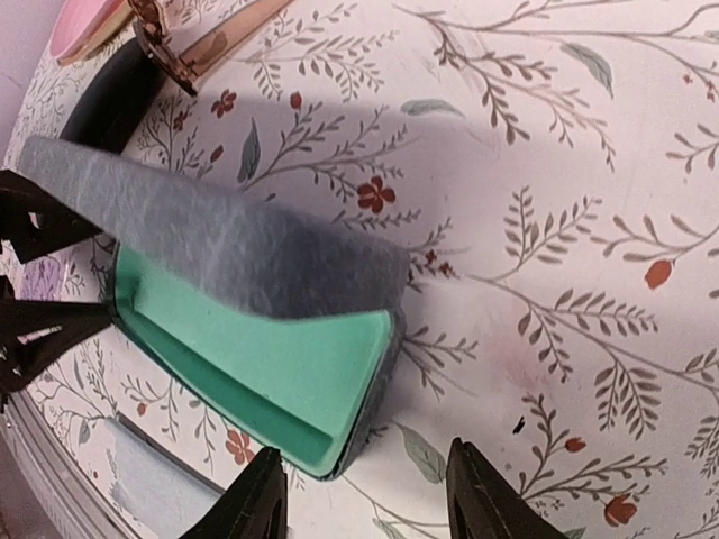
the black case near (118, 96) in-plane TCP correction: Left by 14.7 cm; up by 10.3 cm
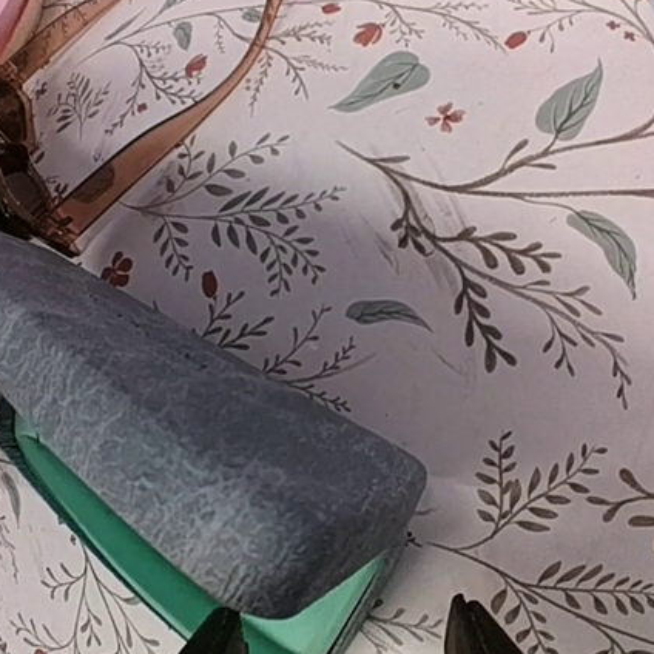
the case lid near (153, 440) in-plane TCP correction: Left by 2.6 cm; up by 4.9 cm
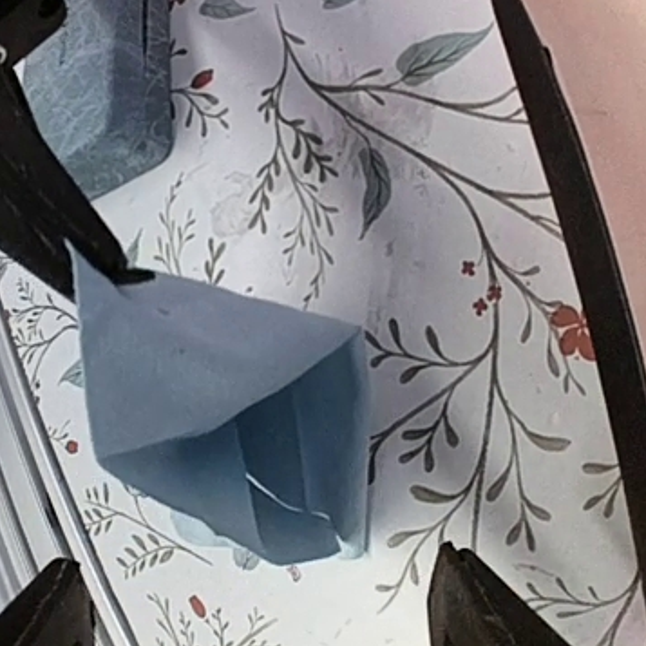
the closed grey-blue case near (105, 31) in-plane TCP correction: Left by 5.6 cm; up by 7.7 cm
